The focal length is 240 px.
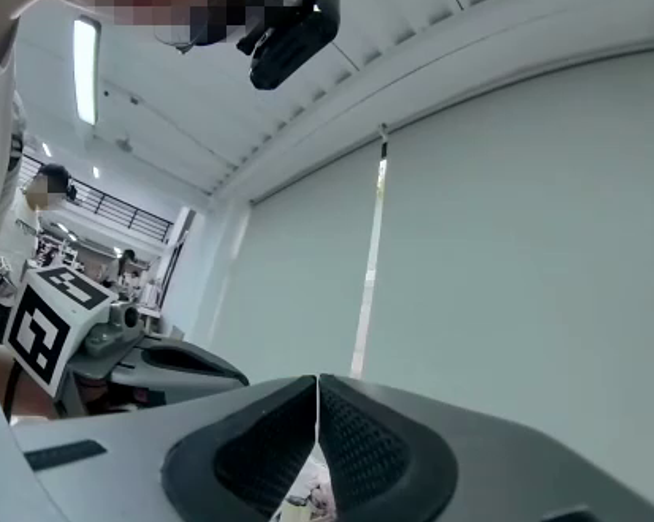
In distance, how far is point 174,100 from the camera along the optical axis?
1.683 m

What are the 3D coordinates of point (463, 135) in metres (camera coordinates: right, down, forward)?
(0.653, -0.593, 0.973)

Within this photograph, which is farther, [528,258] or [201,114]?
[201,114]

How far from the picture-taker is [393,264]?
103.3cm

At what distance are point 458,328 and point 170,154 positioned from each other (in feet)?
11.036

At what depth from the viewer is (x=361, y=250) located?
119.8cm

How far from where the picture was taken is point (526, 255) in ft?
2.149

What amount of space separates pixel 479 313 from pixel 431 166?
71.8cm

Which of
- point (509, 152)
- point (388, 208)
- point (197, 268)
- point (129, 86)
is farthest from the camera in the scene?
point (197, 268)

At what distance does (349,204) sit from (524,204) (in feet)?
3.014

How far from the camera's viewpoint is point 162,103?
5.614 feet

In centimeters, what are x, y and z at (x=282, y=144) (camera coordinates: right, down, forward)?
(-36.5, -97.4, 184.5)

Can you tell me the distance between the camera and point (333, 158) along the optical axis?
173.6 cm

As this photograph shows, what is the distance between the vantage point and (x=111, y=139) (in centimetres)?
223.1

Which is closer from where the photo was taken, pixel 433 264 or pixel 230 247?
pixel 433 264

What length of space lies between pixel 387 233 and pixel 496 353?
0.688 m

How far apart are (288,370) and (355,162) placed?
136.2cm

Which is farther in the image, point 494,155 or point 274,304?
point 274,304

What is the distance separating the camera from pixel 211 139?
219.5 cm

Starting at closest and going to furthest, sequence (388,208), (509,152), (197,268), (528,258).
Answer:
(528,258)
(509,152)
(388,208)
(197,268)

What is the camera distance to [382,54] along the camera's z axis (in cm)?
114.8

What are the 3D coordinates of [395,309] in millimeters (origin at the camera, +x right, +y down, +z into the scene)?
(280, 198, 953)

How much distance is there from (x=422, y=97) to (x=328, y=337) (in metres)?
1.405
